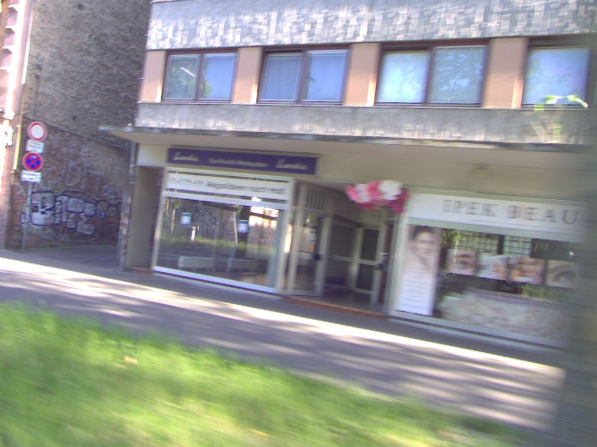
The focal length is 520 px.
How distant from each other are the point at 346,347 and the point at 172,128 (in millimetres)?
8128

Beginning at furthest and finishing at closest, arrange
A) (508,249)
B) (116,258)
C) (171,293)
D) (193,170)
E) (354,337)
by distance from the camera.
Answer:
(508,249) → (116,258) → (193,170) → (171,293) → (354,337)

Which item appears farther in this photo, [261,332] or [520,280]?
[520,280]

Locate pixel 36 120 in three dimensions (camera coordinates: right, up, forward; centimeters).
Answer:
(-873, 333, 1666)

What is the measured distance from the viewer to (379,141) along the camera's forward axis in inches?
418

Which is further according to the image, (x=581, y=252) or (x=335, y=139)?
(x=335, y=139)

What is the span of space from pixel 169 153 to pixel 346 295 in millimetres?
6431

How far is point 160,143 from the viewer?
13736 mm

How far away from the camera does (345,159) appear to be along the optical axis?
12544 millimetres

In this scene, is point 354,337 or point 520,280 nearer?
point 354,337

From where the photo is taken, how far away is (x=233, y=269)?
17854 mm

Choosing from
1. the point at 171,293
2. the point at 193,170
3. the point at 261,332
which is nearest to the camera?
the point at 261,332

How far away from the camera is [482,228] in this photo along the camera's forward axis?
37.7 ft

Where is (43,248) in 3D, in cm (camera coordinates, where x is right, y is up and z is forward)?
(-896, -83, 1748)

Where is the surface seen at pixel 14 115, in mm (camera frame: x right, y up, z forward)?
(-9232, 3384, 16133)

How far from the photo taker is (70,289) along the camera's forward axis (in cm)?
1052

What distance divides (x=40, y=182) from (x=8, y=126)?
205 cm

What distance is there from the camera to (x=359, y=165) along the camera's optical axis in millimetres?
12419

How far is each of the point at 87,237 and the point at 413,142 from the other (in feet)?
45.6

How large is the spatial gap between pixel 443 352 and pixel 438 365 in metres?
1.23

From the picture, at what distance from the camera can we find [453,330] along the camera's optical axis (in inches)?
455

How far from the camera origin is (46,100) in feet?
56.1

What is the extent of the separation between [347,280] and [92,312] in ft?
32.6
